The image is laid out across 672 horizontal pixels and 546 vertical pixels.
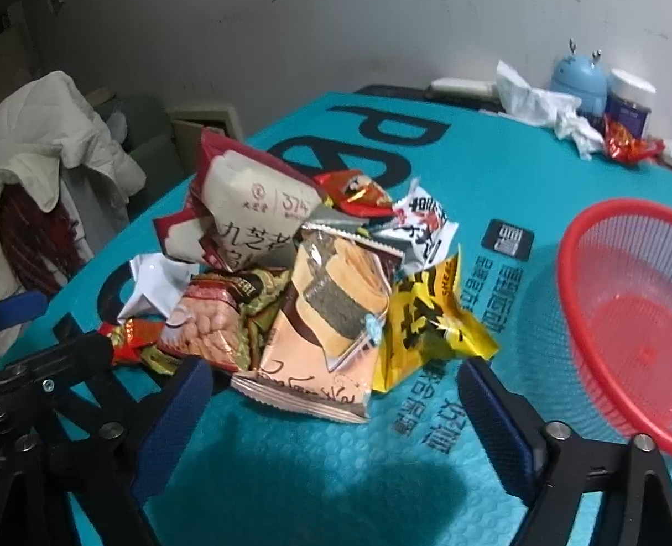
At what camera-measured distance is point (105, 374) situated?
19.6 cm

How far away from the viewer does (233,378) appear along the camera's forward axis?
0.147 m

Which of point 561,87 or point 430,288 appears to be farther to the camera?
point 561,87

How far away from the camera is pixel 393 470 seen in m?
0.144

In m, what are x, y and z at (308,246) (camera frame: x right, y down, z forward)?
(-0.014, -0.014, 0.176)

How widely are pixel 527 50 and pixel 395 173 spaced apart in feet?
1.057

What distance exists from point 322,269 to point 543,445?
0.131 metres

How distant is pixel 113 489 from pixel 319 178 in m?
0.254

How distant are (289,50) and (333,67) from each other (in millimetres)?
115

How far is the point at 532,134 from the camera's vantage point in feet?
1.106

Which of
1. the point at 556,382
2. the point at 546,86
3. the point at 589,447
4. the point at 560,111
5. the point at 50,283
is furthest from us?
the point at 50,283

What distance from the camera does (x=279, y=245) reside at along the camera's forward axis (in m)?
0.179

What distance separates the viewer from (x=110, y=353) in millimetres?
123

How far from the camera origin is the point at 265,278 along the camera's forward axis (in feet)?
0.594

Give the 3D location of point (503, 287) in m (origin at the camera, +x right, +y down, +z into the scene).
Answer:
(0.111, 0.010, 0.207)

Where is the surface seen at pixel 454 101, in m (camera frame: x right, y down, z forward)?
(0.171, -0.246, 0.424)

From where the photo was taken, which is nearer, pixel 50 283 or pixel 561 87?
pixel 561 87

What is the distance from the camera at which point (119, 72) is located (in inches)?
40.30

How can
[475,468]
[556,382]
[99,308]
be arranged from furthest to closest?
[99,308], [556,382], [475,468]

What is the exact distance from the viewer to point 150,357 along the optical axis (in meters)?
0.175

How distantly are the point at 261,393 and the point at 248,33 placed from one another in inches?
30.49

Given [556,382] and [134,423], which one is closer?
[134,423]

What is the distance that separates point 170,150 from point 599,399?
116.6cm
